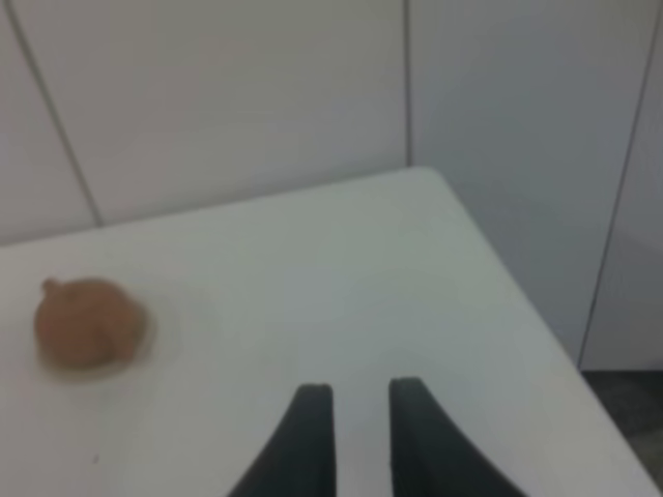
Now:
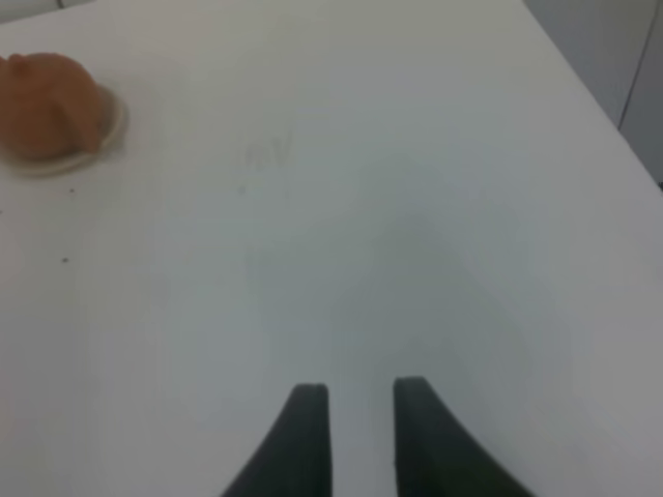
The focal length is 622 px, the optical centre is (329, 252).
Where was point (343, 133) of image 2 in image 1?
[340, 346]
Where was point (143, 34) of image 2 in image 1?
[172, 252]
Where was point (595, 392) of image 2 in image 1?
out of view
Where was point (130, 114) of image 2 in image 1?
[158, 324]
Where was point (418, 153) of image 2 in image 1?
[403, 368]
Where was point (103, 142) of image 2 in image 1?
[134, 350]
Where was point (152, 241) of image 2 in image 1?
[173, 444]
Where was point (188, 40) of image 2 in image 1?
[210, 259]
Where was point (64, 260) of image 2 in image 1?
[95, 461]
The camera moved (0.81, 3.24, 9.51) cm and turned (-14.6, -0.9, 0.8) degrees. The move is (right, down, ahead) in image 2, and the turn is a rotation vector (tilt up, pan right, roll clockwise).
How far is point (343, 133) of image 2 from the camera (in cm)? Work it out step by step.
In image 1: (340, 346)
Lens distortion: small
Without the rotation = (340, 346) rotated by (14.6, 0.9, -0.8) degrees = (350, 186)
Shift in y = 186 - 133 = 53 px
Pixels from centre = 186 - 252 = -66 px
Depth = (focal length * move down - pixels from centre * move ahead) / shift = (622 * 3.24 - (-66) * 9.51) / 53 = (2015.28 - (-627.66)) / 53 = 2642.94 / 53 = 49.9 cm
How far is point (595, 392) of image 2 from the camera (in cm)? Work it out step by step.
In image 1: out of view, so can't triangulate
Depth ~ 34.0 cm
